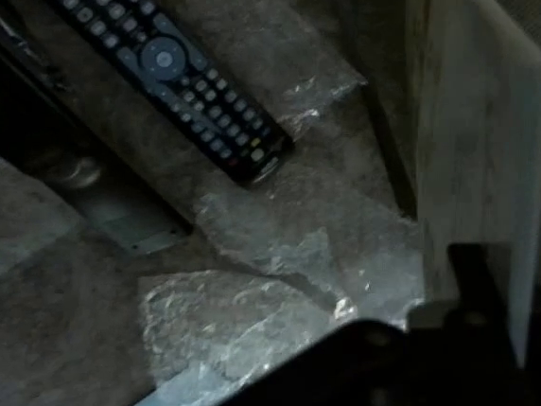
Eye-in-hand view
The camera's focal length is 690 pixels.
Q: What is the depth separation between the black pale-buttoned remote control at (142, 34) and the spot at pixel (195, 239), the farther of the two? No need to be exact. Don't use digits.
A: Eight centimetres.
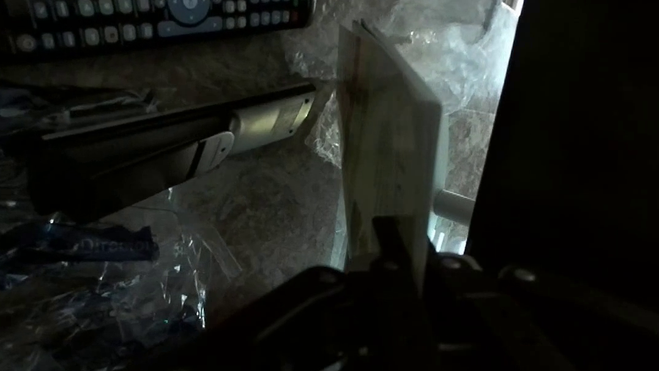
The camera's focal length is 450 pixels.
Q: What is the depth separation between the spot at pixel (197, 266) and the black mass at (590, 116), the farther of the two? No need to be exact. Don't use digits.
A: Six centimetres.
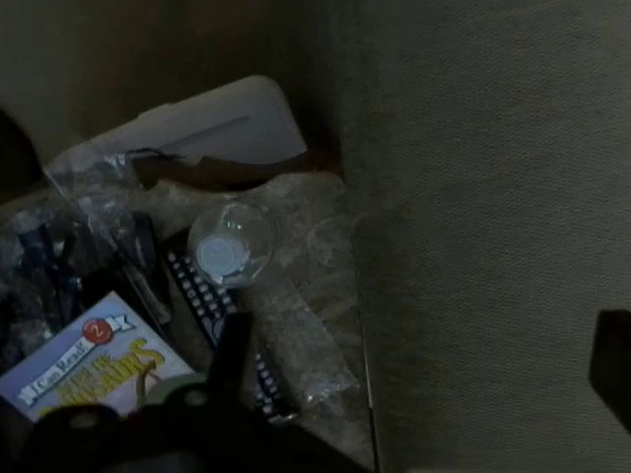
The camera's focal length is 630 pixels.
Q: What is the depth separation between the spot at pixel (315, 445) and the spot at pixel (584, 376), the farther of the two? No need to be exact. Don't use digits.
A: Thirty-five centimetres.
